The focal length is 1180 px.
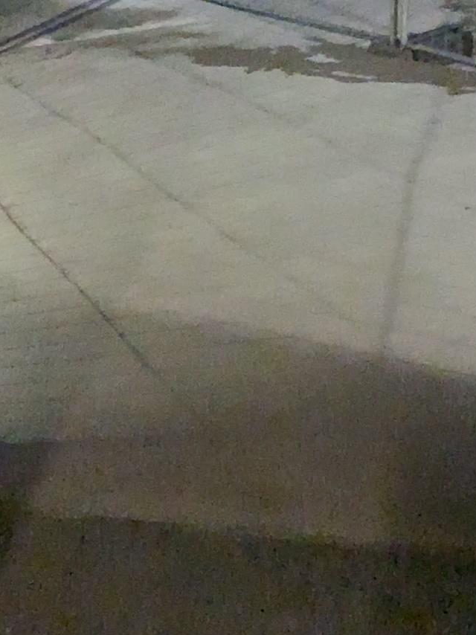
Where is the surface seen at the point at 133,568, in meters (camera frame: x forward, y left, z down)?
(2.29, 0.20, 0.47)

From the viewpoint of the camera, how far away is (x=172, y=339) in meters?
3.24

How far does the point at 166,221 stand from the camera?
13.5 feet

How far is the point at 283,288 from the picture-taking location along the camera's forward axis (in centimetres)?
352

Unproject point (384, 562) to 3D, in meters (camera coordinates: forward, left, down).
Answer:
(2.27, -0.28, 0.46)

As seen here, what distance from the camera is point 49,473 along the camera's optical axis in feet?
8.61

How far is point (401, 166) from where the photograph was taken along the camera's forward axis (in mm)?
4591

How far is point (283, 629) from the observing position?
2.11 m

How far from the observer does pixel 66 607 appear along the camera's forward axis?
7.20 ft

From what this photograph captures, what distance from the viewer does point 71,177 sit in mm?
4629

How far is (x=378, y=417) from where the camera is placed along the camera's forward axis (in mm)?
2786

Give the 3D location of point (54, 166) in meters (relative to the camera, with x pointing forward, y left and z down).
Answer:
(4.76, 0.74, -0.61)
